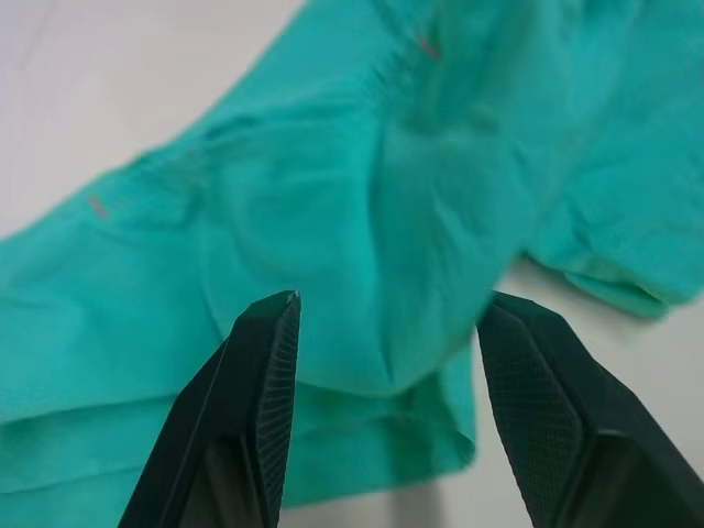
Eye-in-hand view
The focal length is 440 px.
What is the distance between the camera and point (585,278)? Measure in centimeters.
14.0 centimeters
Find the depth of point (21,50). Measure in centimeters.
25.6 centimeters
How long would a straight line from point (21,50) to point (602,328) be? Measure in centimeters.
33.6 centimeters
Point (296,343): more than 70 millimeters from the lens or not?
yes
